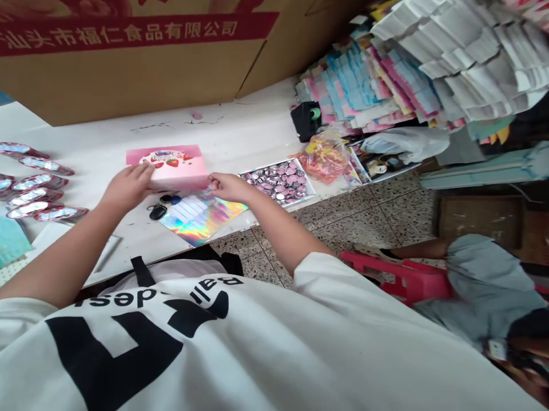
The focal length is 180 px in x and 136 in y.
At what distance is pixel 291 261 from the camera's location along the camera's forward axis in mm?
346

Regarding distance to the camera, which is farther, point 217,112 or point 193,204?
point 217,112

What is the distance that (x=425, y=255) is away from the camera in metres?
1.602

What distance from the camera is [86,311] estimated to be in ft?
0.409

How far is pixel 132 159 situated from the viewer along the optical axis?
1.138ft

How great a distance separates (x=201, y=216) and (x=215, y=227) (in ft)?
0.206

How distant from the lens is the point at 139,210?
1.379 ft

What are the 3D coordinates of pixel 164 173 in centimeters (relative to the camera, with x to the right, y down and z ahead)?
(-23.8, -9.7, 34.5)

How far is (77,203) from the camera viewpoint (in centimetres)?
34.4

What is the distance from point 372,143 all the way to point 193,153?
23.76 inches

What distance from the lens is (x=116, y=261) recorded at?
1.271ft

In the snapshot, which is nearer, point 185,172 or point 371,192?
point 185,172

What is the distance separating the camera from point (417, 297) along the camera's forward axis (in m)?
1.440

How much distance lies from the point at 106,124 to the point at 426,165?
2408 millimetres

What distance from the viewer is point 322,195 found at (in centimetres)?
76.0

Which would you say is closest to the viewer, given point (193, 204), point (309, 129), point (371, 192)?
point (193, 204)

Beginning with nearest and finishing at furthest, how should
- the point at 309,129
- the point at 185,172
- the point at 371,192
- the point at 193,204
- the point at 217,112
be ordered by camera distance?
the point at 185,172, the point at 193,204, the point at 217,112, the point at 309,129, the point at 371,192

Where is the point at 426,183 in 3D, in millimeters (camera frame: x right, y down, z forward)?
(1331, -282, 2325)

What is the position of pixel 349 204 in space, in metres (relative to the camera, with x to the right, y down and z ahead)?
(0.576, -0.014, 1.851)

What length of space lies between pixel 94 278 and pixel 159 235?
0.749ft

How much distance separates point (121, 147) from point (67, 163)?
0.527ft

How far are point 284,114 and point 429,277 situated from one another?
152.0 cm
